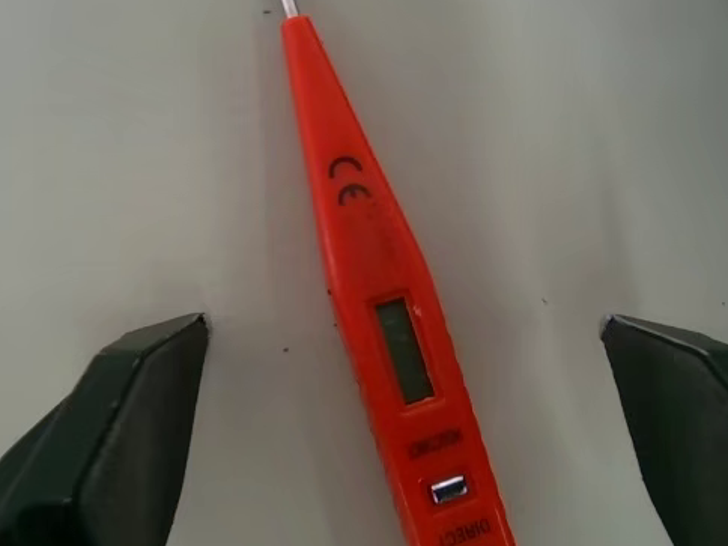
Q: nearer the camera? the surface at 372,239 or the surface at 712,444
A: surface at 712,444
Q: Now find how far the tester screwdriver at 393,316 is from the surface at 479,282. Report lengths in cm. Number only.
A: 2
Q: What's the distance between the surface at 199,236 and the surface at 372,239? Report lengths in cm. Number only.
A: 3
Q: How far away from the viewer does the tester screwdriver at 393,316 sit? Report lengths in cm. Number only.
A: 10
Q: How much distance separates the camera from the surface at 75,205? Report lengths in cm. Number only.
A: 10
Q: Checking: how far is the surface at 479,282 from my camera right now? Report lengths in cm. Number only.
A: 11
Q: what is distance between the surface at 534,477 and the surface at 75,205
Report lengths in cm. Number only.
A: 9
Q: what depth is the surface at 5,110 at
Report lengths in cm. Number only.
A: 10
